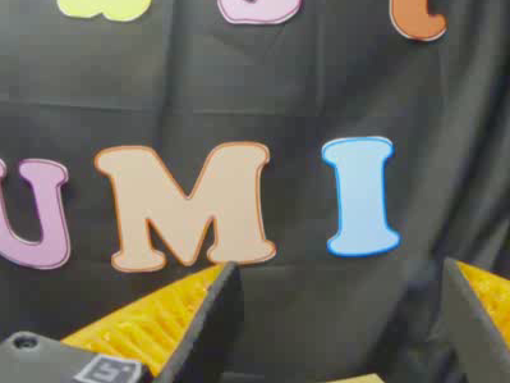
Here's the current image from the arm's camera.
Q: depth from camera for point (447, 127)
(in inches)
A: About 33.5in from the camera.
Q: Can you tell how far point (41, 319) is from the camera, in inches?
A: Roughly 36.1in from the viewpoint.
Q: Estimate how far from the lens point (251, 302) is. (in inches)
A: I'd say 35.1in.
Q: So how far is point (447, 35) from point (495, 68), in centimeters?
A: Around 14.7cm, point to point.
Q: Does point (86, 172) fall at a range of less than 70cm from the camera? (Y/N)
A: N
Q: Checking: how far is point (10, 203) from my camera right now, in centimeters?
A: I'd estimate 89.1cm.
